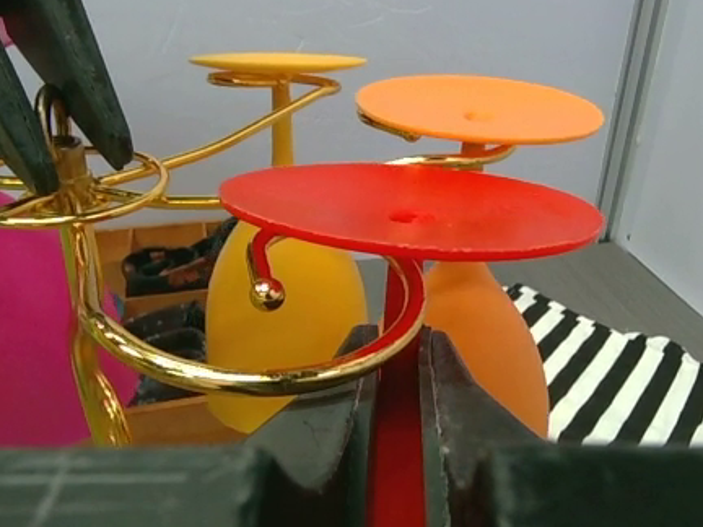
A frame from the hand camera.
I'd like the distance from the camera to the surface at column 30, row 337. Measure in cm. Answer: Looks like 26.5 centimetres.
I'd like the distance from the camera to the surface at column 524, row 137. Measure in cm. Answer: Looks like 18.3 centimetres.
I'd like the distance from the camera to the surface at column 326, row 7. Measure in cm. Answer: Looks like 73.0 centimetres.
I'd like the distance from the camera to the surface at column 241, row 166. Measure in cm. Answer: Looks like 79.9 centimetres.
